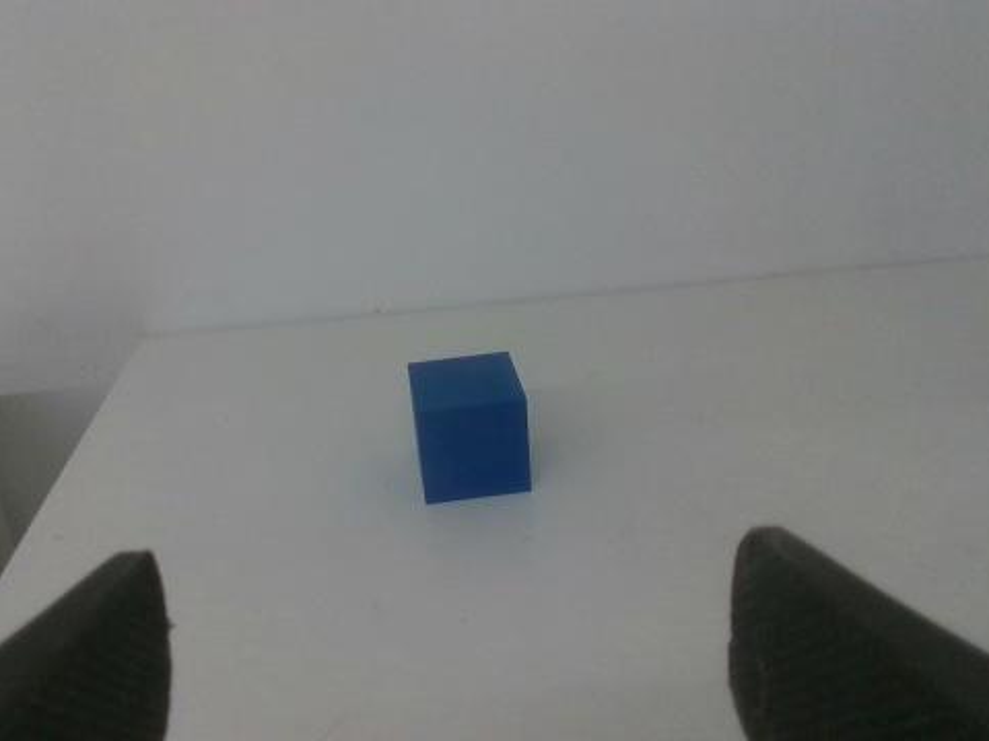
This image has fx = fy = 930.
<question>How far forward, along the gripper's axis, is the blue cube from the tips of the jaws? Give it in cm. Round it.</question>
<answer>28 centimetres.</answer>
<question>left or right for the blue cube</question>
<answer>Right.</answer>
